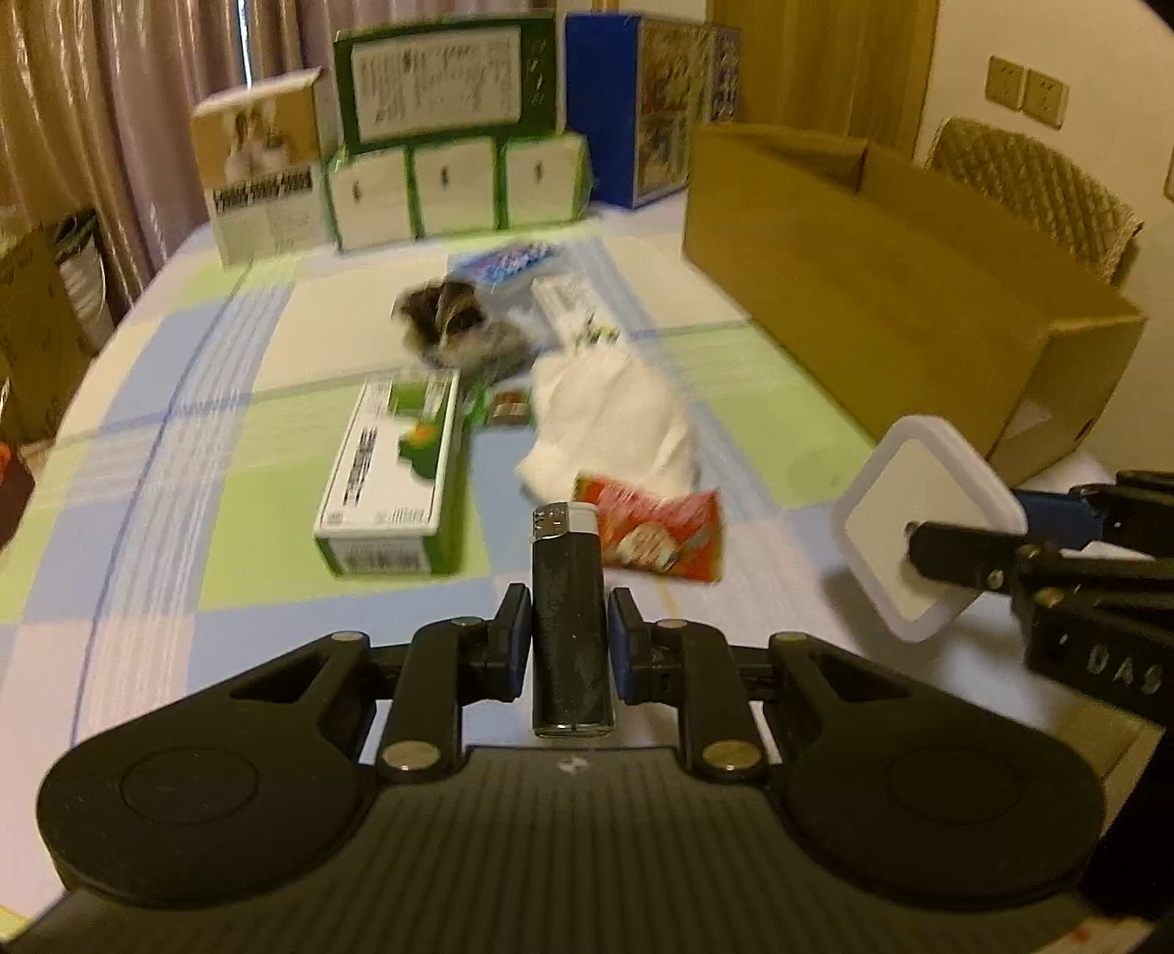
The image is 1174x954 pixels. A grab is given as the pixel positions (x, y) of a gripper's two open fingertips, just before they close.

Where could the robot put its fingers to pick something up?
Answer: [[324, 483], [483, 500]]

